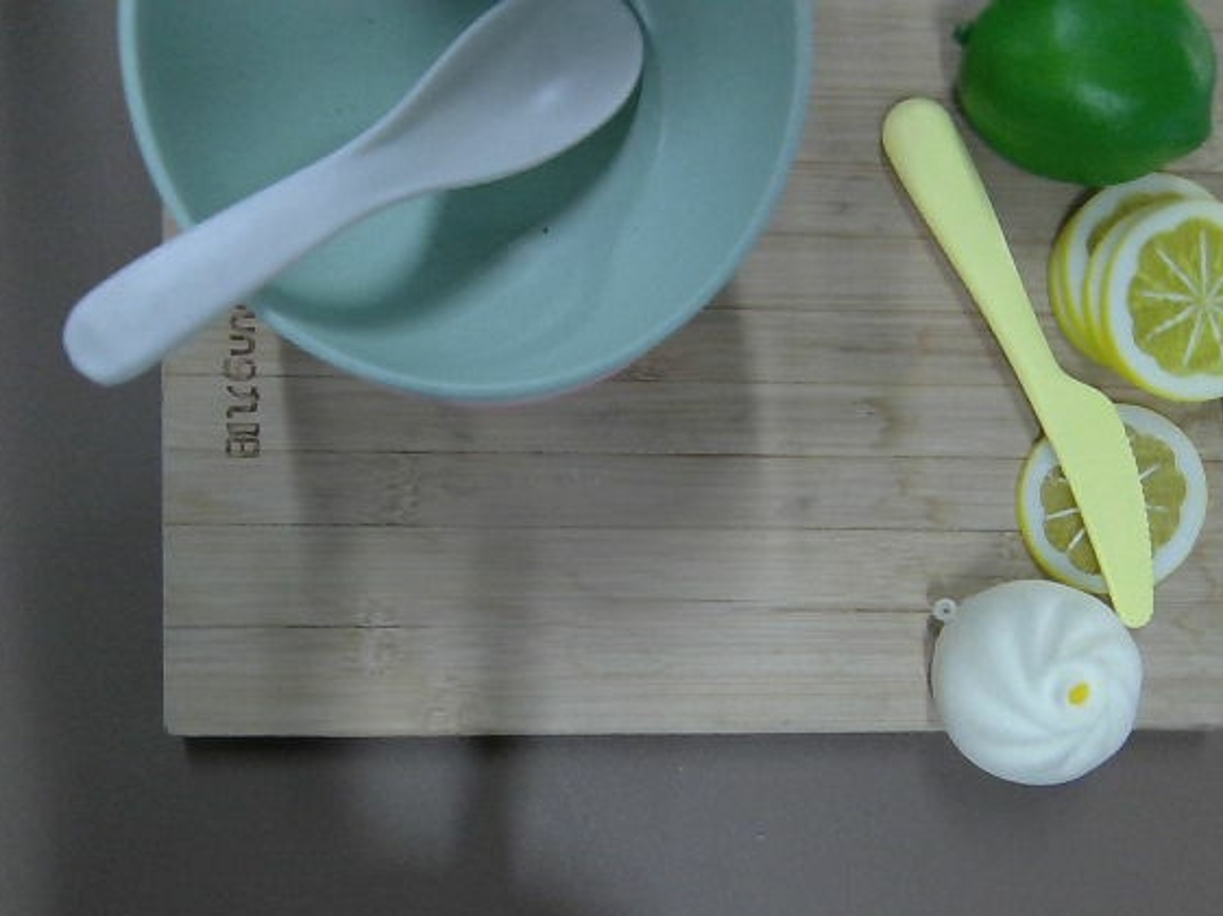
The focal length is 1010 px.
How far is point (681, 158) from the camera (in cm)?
23.9
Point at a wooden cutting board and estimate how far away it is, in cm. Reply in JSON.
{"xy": [713, 539], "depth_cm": 30.9}
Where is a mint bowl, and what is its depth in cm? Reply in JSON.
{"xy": [530, 284], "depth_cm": 25.1}
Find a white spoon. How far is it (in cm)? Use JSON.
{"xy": [539, 70], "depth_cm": 23.8}
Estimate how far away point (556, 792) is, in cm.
32.2
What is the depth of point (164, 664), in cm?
30.4
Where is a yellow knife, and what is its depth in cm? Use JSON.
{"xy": [927, 151], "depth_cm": 30.1}
